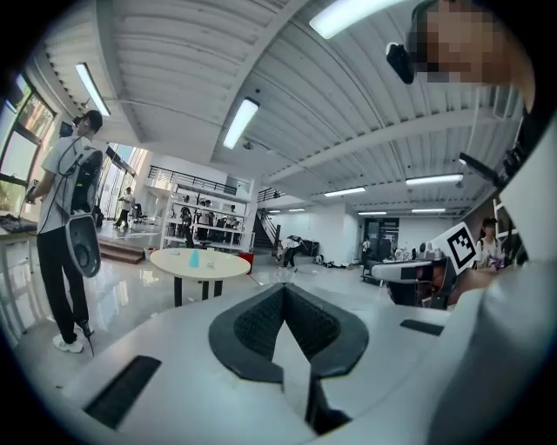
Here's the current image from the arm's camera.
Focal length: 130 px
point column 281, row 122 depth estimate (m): 1.84
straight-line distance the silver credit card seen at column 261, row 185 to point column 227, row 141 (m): Not in this picture
